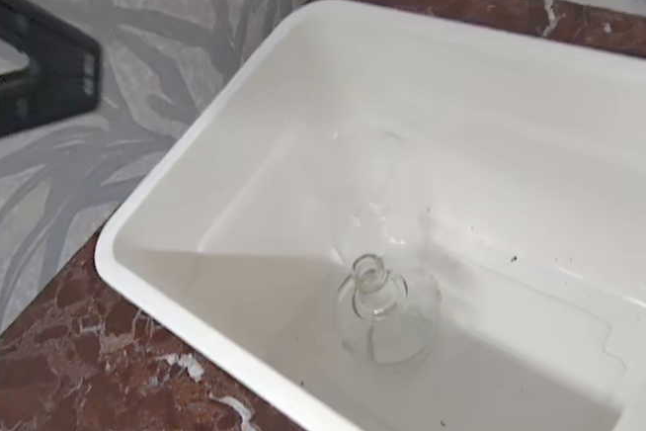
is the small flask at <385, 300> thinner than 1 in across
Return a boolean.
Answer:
False
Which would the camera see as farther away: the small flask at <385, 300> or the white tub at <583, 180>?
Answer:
The small flask
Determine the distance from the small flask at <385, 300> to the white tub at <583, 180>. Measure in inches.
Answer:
7 in
